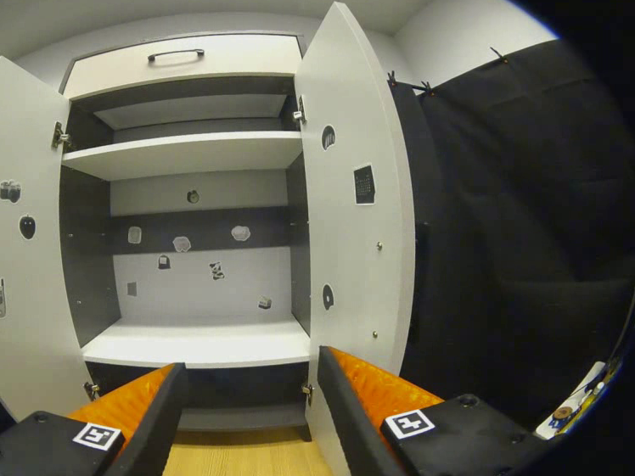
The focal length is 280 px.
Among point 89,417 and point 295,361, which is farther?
point 295,361

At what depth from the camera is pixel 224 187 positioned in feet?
2.787

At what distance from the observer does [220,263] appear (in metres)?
0.863

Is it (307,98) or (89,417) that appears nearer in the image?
(89,417)

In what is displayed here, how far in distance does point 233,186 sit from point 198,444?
94.1 centimetres

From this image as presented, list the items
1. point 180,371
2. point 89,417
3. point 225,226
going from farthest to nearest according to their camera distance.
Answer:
point 225,226
point 180,371
point 89,417

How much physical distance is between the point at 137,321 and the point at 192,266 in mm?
292

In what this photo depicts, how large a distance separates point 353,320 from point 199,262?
0.657 metres

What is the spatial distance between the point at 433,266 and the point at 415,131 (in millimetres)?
548

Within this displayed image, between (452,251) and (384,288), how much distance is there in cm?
77.6

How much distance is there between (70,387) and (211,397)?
44.7 cm

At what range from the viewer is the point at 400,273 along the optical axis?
25.3 cm

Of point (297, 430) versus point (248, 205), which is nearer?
point (297, 430)

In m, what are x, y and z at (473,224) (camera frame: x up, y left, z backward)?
(0.062, -0.611, -0.925)

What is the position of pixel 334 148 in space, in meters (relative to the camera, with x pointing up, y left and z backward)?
(0.147, -0.030, -0.379)

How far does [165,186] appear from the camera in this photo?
0.775 metres

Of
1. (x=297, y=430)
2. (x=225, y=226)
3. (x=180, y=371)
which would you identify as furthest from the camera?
(x=225, y=226)

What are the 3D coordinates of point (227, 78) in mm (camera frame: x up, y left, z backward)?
(391, 162, -465)

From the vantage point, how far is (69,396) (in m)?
0.279

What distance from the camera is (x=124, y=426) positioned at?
0.056 metres

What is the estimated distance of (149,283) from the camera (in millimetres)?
774

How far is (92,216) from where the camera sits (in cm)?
56.0

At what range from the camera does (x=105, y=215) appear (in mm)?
653
